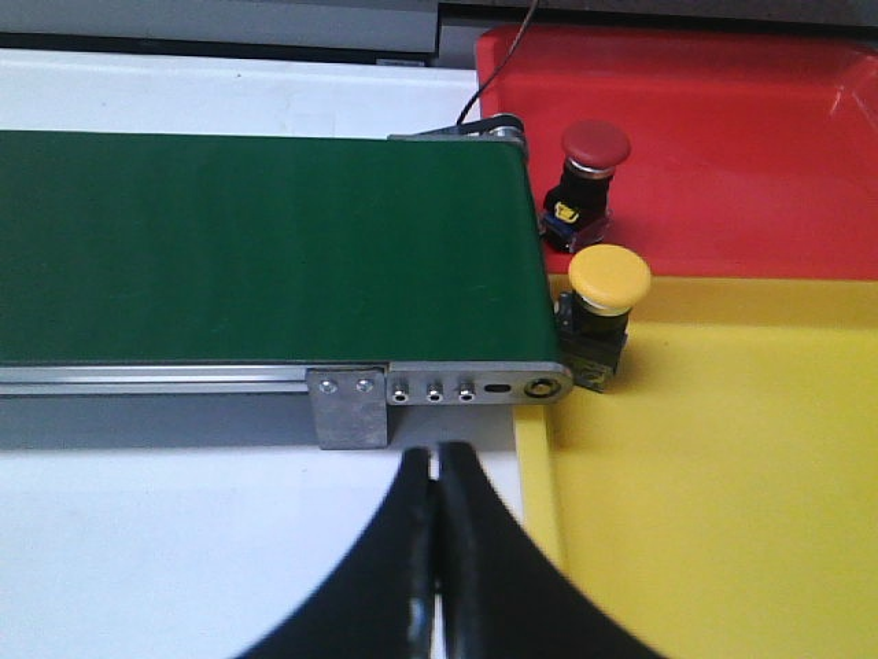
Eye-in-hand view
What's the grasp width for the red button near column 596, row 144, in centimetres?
Around 3.7cm, I'd say.

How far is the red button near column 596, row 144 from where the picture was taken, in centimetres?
I'd estimate 37.0cm.

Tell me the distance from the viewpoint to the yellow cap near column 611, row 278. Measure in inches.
About 12.2in from the camera.

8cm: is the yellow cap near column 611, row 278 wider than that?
no

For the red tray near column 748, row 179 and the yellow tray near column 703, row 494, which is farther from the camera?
The red tray is the farther one.

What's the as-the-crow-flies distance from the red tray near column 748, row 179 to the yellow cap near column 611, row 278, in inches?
roughly 9.3in

